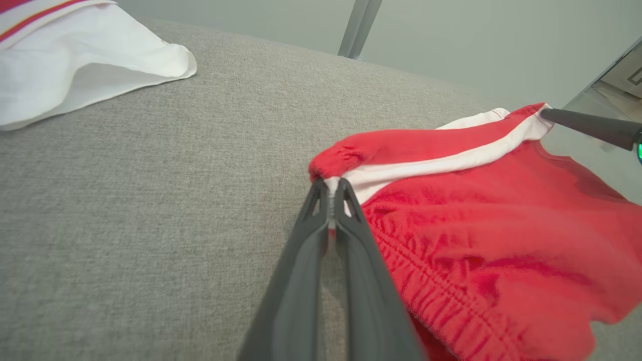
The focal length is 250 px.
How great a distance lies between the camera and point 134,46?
170mm

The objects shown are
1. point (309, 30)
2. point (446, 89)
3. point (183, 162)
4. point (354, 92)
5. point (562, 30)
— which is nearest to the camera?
point (183, 162)

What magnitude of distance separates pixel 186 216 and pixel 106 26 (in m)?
0.18

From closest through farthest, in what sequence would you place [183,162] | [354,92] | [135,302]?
[135,302] < [183,162] < [354,92]

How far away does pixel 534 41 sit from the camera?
681 mm

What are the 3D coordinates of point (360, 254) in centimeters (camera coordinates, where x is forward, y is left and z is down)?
(6.7, -1.1, 2.2)

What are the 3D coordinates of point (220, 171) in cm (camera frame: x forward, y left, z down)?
(13.4, 5.5, -0.1)

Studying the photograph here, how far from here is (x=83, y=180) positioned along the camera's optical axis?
0.11 m

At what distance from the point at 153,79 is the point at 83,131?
5.5 centimetres

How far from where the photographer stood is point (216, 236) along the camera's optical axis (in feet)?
0.37

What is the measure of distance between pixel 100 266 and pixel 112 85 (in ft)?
0.36

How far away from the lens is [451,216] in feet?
0.49

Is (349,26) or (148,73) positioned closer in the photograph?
(148,73)

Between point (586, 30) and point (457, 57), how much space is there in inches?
16.66

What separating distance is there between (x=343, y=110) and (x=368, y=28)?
47.6cm

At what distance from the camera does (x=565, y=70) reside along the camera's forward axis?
0.79 meters

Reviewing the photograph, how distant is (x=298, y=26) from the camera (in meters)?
0.53

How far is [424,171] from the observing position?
0.16m

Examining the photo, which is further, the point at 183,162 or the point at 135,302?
the point at 183,162

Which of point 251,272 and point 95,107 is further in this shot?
point 95,107

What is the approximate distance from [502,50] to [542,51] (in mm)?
157

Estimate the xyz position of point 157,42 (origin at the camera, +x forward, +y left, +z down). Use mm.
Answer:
(182, 126, -101)

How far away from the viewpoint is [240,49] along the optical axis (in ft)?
0.76
